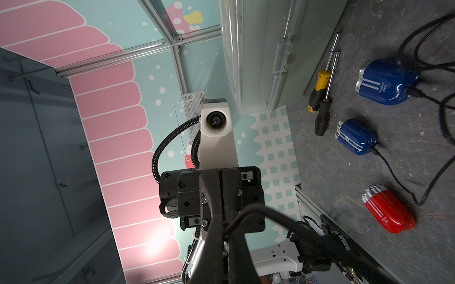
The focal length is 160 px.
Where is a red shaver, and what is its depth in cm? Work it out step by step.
Location: (387, 209)
Endpoints: (377, 219), (398, 200)
Size in the image = sqrt((398 - 377)**2 + (219 - 200)**2) = 28 px
Actual size ~ 4.8 cm
Depth = focal length * actual size / size in the image = 160 * 4.8 / 28 = 27.4 cm
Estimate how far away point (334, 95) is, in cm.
37.8
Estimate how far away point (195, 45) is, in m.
0.73
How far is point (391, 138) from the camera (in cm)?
26.7
